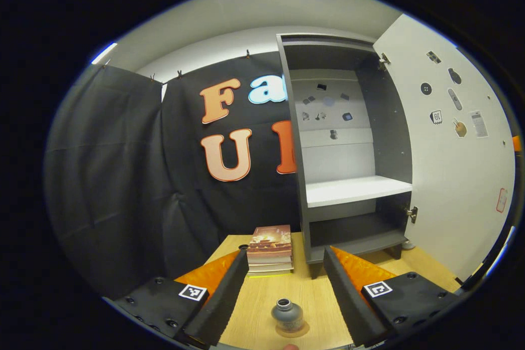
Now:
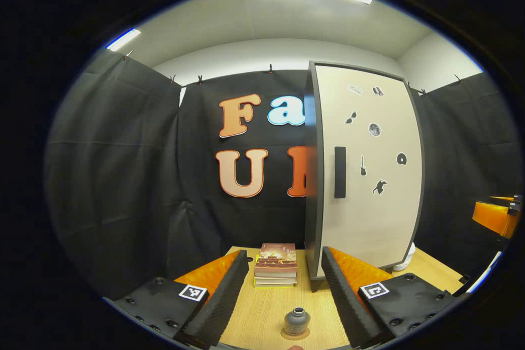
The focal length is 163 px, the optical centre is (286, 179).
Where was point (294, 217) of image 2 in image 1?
[287, 197]
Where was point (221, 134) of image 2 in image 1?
[204, 120]
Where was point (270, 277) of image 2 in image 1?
[264, 264]
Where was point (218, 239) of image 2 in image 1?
[215, 229]
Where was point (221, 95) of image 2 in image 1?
[201, 84]
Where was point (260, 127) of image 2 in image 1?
[242, 108]
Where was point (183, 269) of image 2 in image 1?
[182, 267]
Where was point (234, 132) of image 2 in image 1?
[216, 116]
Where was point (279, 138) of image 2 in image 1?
[262, 116]
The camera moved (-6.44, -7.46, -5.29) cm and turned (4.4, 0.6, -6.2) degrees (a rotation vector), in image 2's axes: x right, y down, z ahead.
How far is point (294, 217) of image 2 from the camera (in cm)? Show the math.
Match in image 1: (287, 197)
Lens distortion: too large to triangulate
Estimated depth ≈ 93.1 cm
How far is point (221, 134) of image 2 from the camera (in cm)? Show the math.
Match in image 1: (204, 120)
Lens distortion: too large to triangulate
Estimated depth ≈ 93.4 cm
